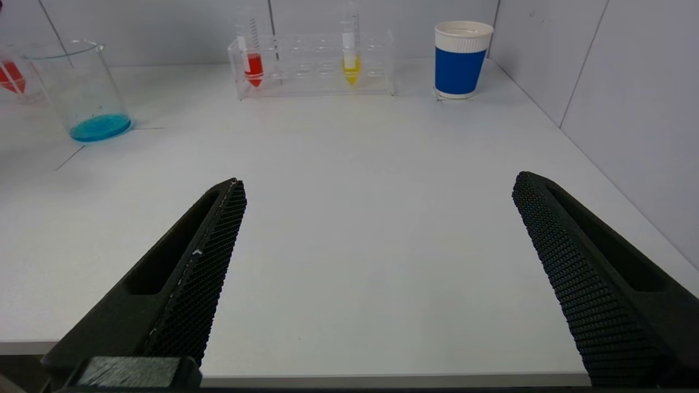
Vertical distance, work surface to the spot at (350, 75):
2.9cm
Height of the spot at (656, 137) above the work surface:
6.0cm
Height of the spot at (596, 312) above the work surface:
13.8cm
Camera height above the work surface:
20.9cm
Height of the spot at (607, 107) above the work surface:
5.6cm
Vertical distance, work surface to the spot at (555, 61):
6.4cm
